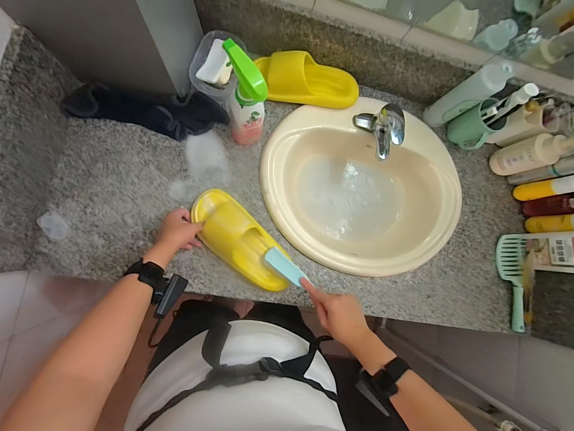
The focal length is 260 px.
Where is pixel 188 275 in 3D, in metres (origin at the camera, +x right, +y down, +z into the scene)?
(-0.216, 0.132, 0.564)

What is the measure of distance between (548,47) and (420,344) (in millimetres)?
1073

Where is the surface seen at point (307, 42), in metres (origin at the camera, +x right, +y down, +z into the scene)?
(0.047, -0.390, 0.582)

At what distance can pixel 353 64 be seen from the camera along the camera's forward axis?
2.047 feet

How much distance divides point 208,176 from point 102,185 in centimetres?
22.2

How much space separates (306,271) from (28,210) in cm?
57.0

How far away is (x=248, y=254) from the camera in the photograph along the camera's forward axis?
56.2cm

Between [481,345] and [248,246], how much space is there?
87.5 cm

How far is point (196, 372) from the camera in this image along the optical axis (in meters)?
0.364

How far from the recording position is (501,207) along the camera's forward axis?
2.362 ft

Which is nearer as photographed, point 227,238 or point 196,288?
point 227,238

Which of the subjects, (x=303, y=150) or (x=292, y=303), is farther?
(x=303, y=150)

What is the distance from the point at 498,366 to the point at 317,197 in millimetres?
774

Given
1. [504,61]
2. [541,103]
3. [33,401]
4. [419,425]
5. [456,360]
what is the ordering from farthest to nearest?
1. [456,360]
2. [541,103]
3. [504,61]
4. [419,425]
5. [33,401]

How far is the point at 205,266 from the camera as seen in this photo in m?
0.574

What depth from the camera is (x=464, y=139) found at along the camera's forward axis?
68.8cm

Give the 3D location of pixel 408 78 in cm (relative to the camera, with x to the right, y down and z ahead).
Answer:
(29.8, -33.7, 63.3)

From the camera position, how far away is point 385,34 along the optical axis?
1.761 ft

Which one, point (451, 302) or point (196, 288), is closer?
point (196, 288)

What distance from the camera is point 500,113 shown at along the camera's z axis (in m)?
0.582

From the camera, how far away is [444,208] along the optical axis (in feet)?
2.275

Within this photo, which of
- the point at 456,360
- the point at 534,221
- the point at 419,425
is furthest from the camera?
the point at 456,360

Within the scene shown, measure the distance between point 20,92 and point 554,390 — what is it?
4.353 feet
